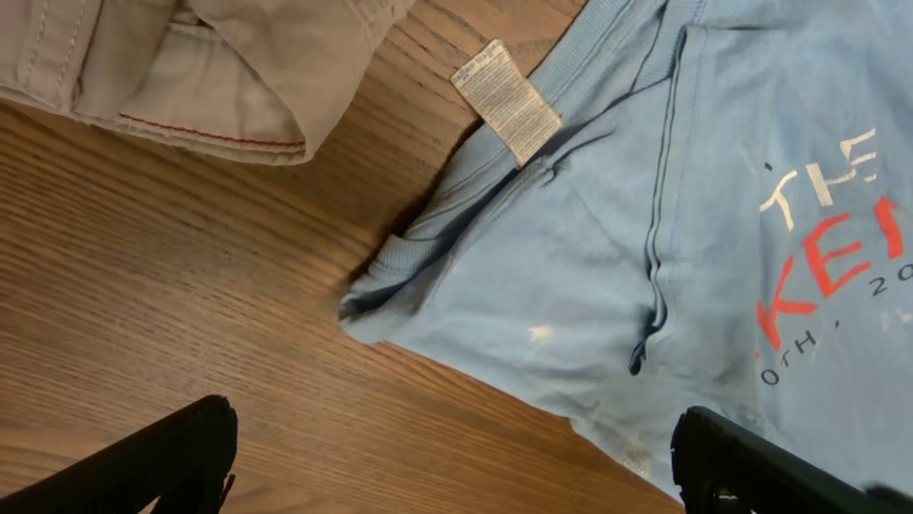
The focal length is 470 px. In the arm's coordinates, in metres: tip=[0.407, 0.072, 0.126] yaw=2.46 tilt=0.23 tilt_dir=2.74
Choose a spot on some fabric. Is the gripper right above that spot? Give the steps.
Fabric: pixel (654, 276)
Going straight down, the gripper lands at: (395, 223)
Gap right in the picture: about 0.136 m
Gap up in the picture: about -0.035 m
Picture right, in the arm's axes = (cos(yaw), sin(yaw)) = (cos(2.46), sin(2.46)) = (-0.777, 0.630)
Picture up, in the arm's axes = (-sin(yaw), cos(yaw)) = (-0.630, -0.777)
Move = gap right * picture right + gap up * picture up = 0.136 * (-0.777, 0.630) + (-0.035) * (-0.630, -0.777) = (-0.084, 0.113) m
Target = tip + move = (0.407, 0.072) + (-0.084, 0.113) = (0.323, 0.185) m
Length of the move = sqrt((-0.084)^2 + 0.113^2) = 0.141 m
Lined up (within 0.02 m)? 0.141 >= 0.02, so no
